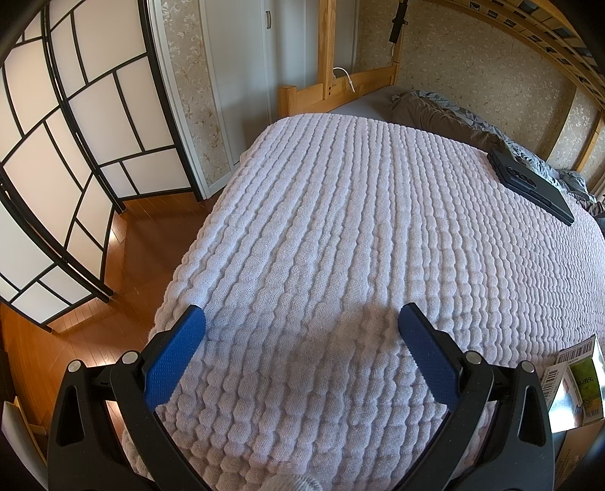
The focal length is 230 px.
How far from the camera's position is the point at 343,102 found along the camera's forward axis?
1169 mm

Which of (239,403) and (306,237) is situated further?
(306,237)

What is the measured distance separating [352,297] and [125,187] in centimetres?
178.5

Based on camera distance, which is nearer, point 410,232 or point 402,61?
point 410,232

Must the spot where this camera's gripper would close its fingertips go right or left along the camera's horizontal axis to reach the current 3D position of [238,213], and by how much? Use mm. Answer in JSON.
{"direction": "left", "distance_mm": 42}

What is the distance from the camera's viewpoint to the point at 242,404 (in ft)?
0.308

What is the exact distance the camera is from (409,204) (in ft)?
0.542

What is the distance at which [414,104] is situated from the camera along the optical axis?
918 mm

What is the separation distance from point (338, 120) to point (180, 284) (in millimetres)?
234

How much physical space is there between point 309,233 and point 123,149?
1471mm

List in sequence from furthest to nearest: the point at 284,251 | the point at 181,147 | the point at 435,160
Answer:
the point at 181,147, the point at 435,160, the point at 284,251

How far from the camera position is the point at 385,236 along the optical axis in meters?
0.148

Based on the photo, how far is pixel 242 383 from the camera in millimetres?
100

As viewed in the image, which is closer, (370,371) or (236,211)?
(370,371)

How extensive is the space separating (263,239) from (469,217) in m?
0.167

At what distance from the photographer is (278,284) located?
5.06 inches

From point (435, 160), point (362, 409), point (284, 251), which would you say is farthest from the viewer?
point (435, 160)

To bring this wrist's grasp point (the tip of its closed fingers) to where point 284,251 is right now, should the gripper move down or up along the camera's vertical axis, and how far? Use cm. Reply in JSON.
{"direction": "up", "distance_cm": 3.1}

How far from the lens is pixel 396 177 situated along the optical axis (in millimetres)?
184

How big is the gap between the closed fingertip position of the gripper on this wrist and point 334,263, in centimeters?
3.2

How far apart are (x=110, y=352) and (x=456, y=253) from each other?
147.6cm

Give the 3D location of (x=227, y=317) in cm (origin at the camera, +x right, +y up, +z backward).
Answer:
(-3.8, -3.9, -11.7)

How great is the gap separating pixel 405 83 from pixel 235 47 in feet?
4.844

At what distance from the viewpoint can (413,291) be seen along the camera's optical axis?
123mm

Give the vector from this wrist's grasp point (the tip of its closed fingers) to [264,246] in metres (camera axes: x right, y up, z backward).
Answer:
(-0.021, 0.034, -0.013)

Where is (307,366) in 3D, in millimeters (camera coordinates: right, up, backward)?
(4, -61, -105)

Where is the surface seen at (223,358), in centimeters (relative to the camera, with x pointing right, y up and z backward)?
(-3.9, -5.9, -10.7)
